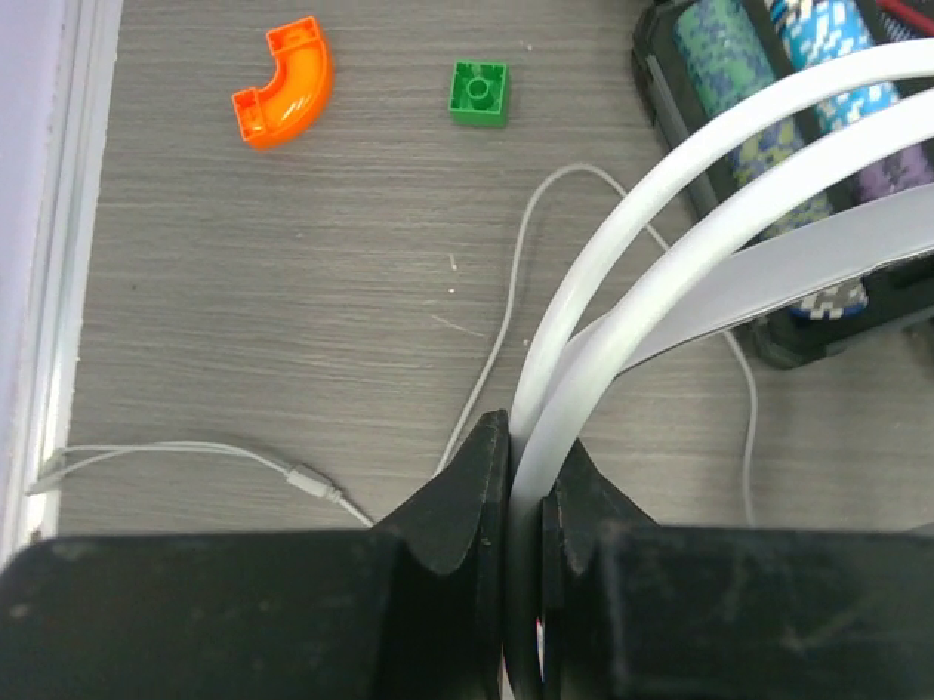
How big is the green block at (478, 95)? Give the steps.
Real span ≈ 3.8 cm
Edges: (477, 126), (481, 63)
Span in pixels = sqrt((481 - 477)^2 + (126 - 63)^2) = 63 px
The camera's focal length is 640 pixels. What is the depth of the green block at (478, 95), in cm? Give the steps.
Distance from the camera = focal length * real span / span in pixels = 640 * 3.8 / 63 = 38.6 cm
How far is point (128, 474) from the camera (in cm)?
40.2
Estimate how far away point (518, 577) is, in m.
0.101
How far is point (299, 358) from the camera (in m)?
0.398
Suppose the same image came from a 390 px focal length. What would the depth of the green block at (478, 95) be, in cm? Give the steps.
Distance from the camera = focal length * real span / span in pixels = 390 * 3.8 / 63 = 23.5 cm
